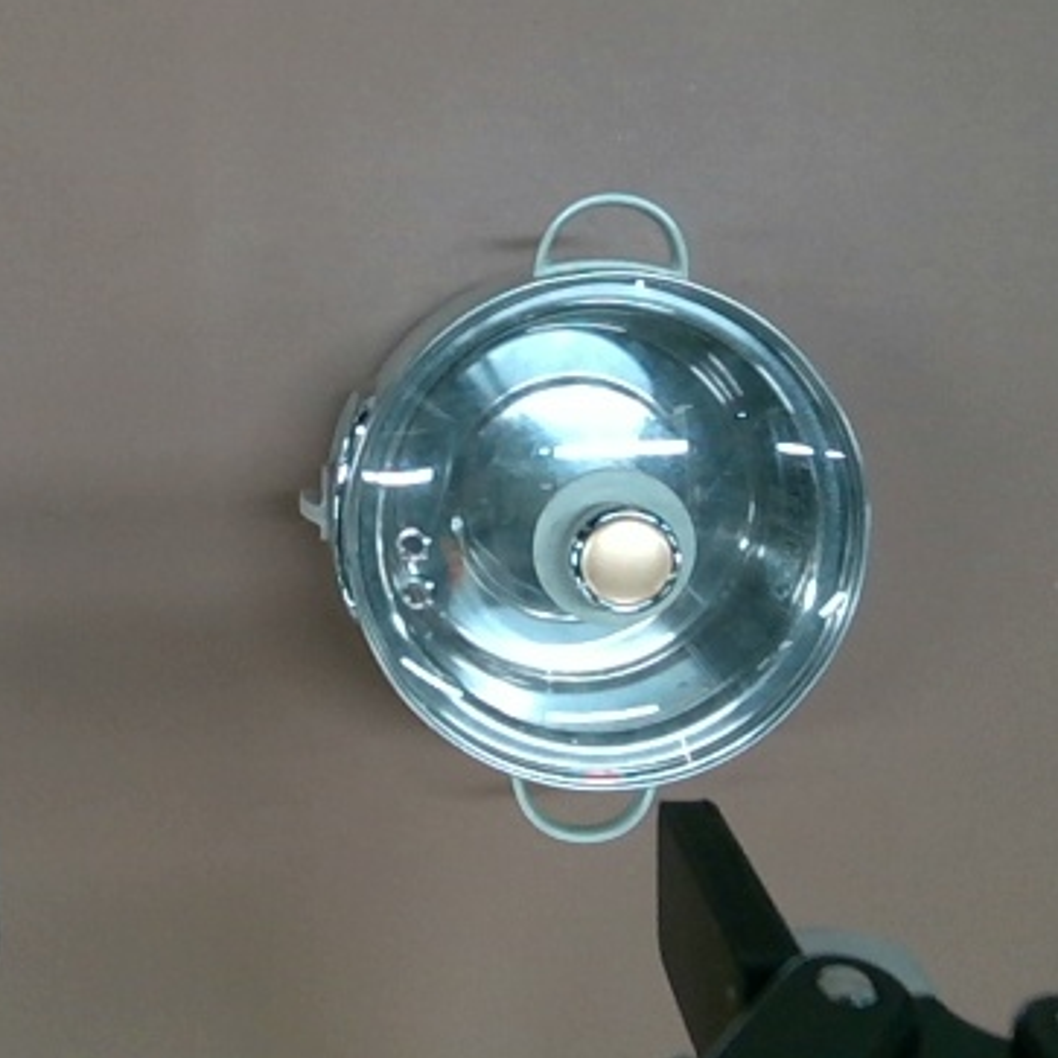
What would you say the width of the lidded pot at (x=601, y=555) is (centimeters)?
Around 24.1 centimeters across.
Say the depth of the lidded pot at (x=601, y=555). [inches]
18.4 inches.
